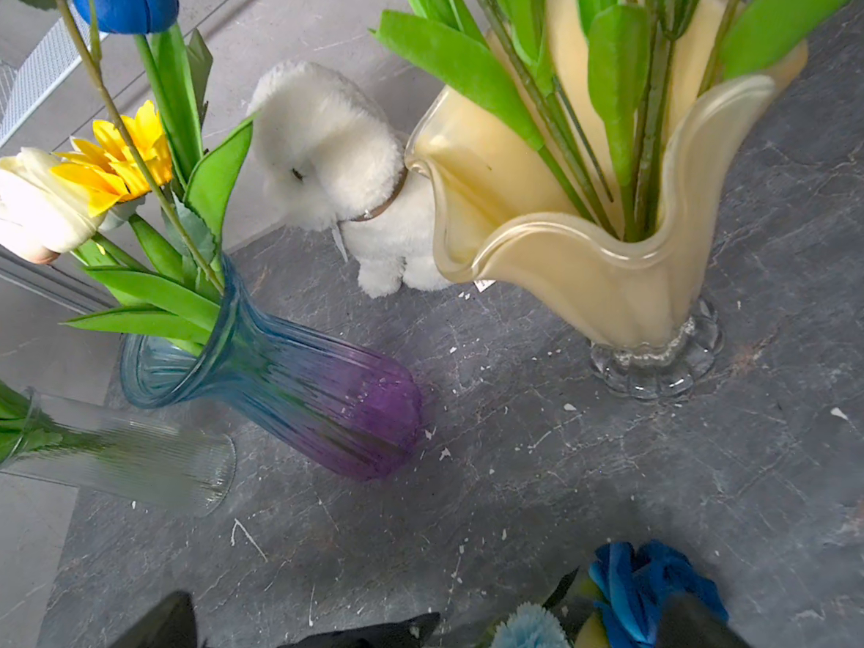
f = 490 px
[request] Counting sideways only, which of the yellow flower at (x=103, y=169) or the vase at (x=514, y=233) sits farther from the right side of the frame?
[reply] the yellow flower
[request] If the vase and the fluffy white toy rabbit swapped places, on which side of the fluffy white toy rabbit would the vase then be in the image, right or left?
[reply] left
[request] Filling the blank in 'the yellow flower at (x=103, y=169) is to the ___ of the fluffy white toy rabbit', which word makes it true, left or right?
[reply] left
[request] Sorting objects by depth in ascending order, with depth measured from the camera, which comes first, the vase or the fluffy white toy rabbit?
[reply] the vase
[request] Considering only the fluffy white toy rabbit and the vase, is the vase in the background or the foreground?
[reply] the foreground
